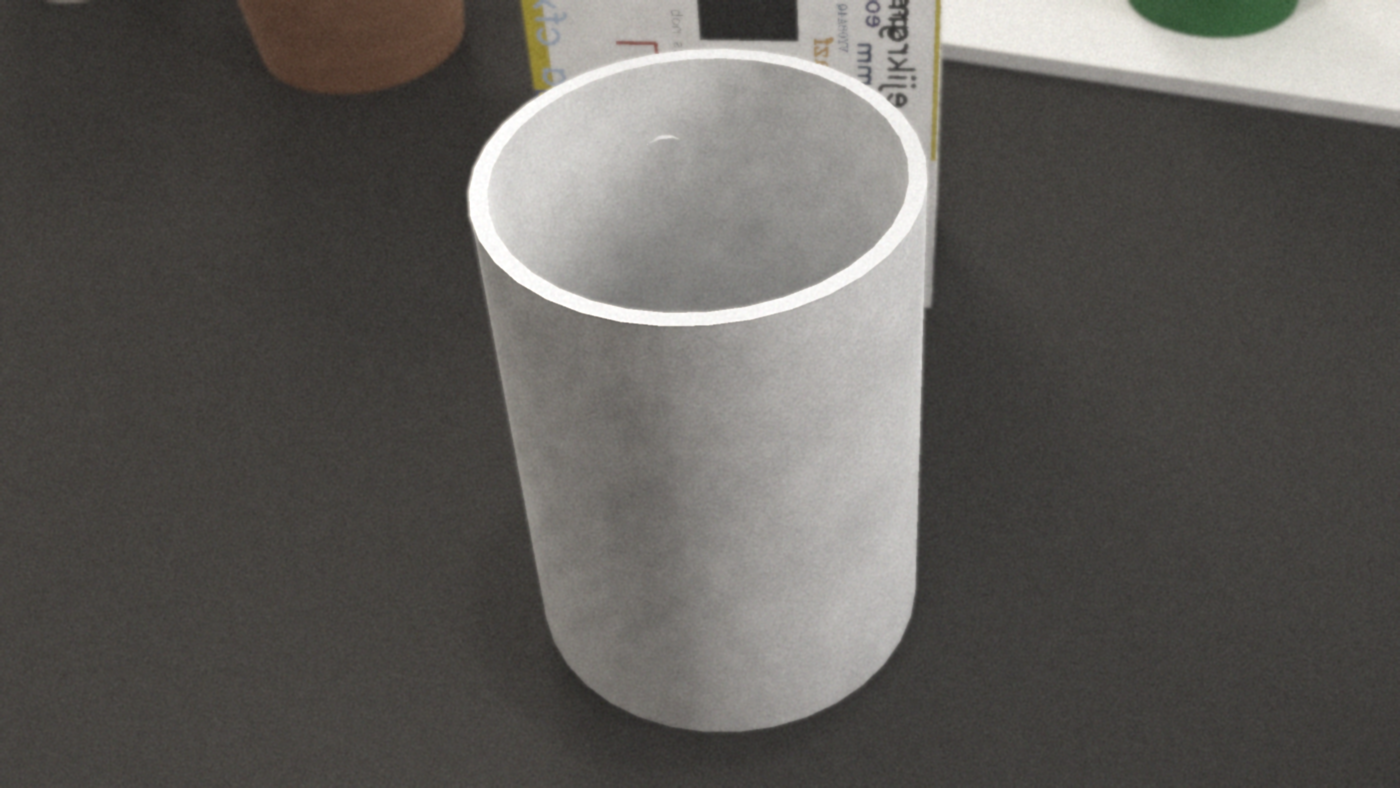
Operator: I want the one farther from the camera, the spot at pixel (1250, 438) or the mug seen at (722, 428).
Robot: The spot at pixel (1250, 438).
Operator: Which is nearer to us in this shot, the spot at pixel (558, 225) or the spot at pixel (1384, 446)?
Robot: The spot at pixel (558, 225).
Operator: Say whether the spot at pixel (898, 690) is located less than 260 mm from the camera that shot this. (yes/no)
Robot: No.
Operator: At what distance from the camera does the spot at pixel (748, 643) appear?
Robot: About 334 mm.
Operator: Give the 3D distance separating the mug seen at (722, 428) and the spot at pixel (558, 225).
Robot: About 69 mm.
Operator: How much distance separates the camera from the spot at pixel (950, 448)?
Robot: About 404 mm.
Operator: From the spot at pixel (898, 690), how far is the spot at pixel (950, 448)?
Robot: About 69 mm.
